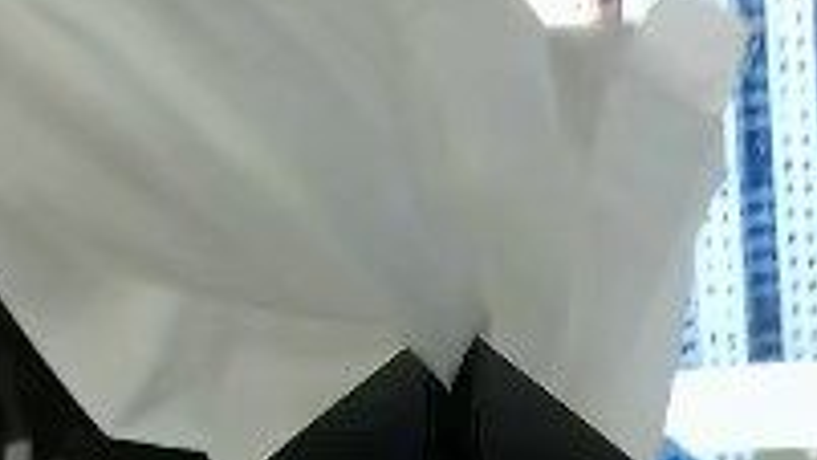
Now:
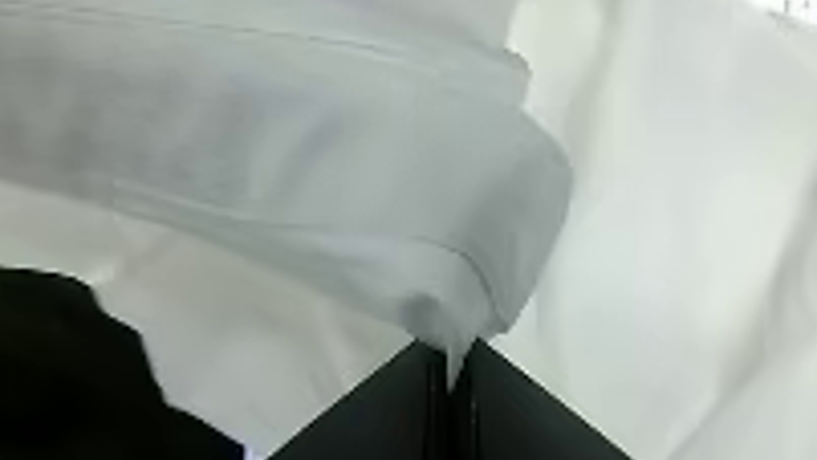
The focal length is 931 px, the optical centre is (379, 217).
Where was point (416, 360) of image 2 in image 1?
on the gripper
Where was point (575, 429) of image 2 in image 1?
on the gripper
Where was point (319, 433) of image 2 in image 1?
on the gripper
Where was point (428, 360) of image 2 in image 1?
on the gripper
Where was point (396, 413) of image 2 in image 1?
on the gripper
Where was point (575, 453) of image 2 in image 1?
on the gripper
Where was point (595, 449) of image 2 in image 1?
on the gripper
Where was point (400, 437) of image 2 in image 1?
on the gripper
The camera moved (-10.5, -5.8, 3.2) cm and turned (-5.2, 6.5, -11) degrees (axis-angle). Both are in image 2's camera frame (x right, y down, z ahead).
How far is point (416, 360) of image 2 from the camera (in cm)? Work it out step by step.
In image 1: it moves with the camera, so can't triangulate
Depth ~ 14.8 cm
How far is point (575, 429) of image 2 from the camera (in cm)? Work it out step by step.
In image 1: it moves with the camera, so can't triangulate
Depth ~ 12.2 cm
